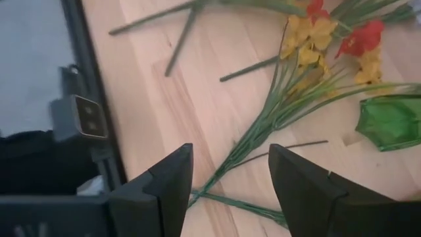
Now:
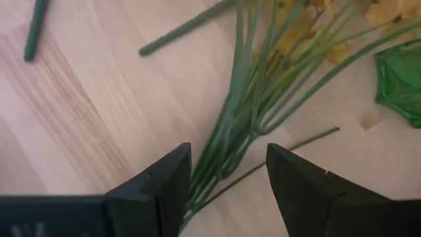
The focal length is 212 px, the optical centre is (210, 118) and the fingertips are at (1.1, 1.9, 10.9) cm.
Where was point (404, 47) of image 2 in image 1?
[376, 99]
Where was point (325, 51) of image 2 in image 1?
[323, 92]
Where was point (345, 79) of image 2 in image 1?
[337, 113]
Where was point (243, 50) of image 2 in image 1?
[275, 86]
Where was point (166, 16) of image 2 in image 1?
[236, 63]
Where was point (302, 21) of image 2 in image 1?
[312, 75]
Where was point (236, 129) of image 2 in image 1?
[264, 128]
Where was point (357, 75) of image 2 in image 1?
[345, 112]
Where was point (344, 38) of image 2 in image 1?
[337, 87]
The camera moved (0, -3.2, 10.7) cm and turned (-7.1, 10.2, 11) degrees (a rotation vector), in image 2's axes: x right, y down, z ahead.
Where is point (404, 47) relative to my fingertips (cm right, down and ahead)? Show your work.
Same point in image 1: (376, 99)
Lens distortion: small
With the camera's turn undone = (376, 99) rotated by (7.1, -10.2, -11) degrees = (317, 50)
Shift in x = 317 - 404 = -87 px
Pixels from centre = 317 - 210 = 107 px
Depth = (focal length · move right - pixels from centre · move ahead) / shift = (212 · 0 - 107 · 10.7) / (-87) = (0 - 1144.9) / (-87) = -1144.9 / (-87) = 13.2 cm
Right of the camera = (x - centre x) · depth / focal length = (404 - 210) · 13.2 / 212 = 12.1 cm
Down from the camera = (y - centre y) · depth / focal length = (47 - 118) · 13.2 / 212 = -4.4 cm
Offset = (right, down, depth) - fingertips = (12.1, -4.4, 13.2) - (1.1, 1.9, 10.9) = (11.0, -6.3, 2.3) cm
If I closed now, would that point be between the fingertips? no
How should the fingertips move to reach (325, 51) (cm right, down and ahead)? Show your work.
Same point in image 1: (323, 92)
Lens distortion: small
With the camera's turn undone = (323, 92) rotated by (7.1, -10.2, -11) degrees = (272, 51)
Shift in x = 272 - 325 = -53 px
Pixels from centre = 272 - 210 = 62 px
Depth = (focal length · move right - pixels from centre · move ahead) / shift = (212 · 0 - 62 · 10.7) / (-53) = (0 - 663.4) / (-53) = -663.4 / (-53) = 12.5 cm
Right of the camera = (x - centre x) · depth / focal length = (325 - 210) · 12.5 / 212 = 6.8 cm
Down from the camera = (y - centre y) · depth / focal length = (51 - 118) · 12.5 / 212 = -4.0 cm
Offset = (right, down, depth) - fingertips = (6.8, -4.0, 12.5) - (1.1, 1.9, 10.9) = (5.7, -5.9, 1.6) cm
If I closed now, would that point be between the fingertips? no
